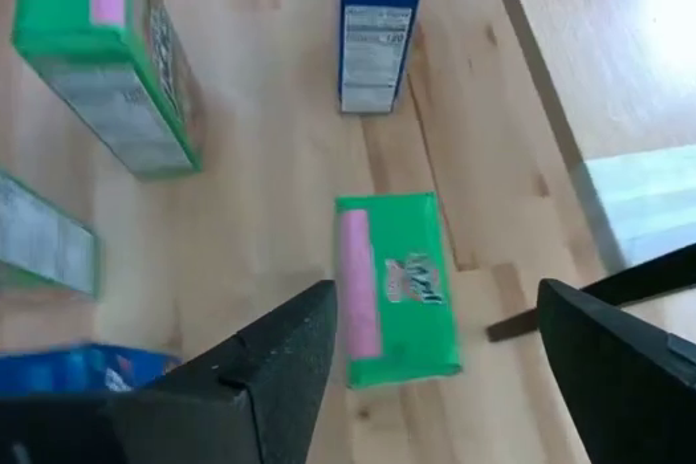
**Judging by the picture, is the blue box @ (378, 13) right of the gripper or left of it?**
Left

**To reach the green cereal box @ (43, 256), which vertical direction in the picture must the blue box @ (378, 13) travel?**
Down

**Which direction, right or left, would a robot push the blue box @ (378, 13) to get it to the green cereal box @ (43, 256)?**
Left

